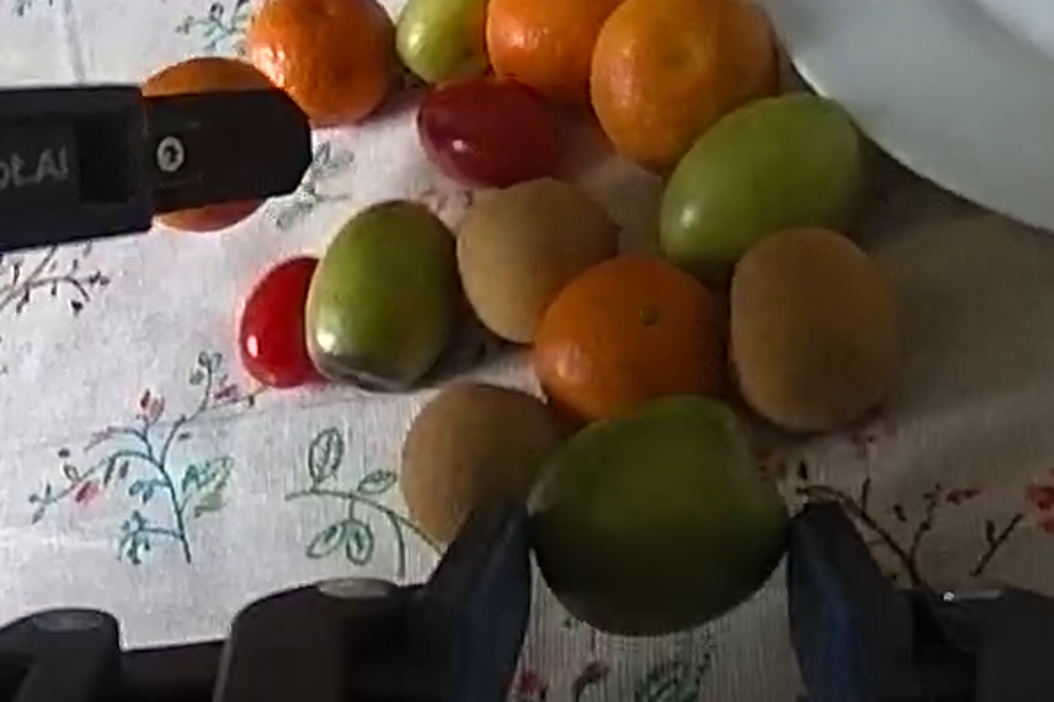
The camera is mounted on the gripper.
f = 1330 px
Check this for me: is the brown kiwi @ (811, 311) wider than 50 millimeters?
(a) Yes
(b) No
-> b
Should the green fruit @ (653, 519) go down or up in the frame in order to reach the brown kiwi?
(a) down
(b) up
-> b
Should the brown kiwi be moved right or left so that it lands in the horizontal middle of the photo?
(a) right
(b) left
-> b
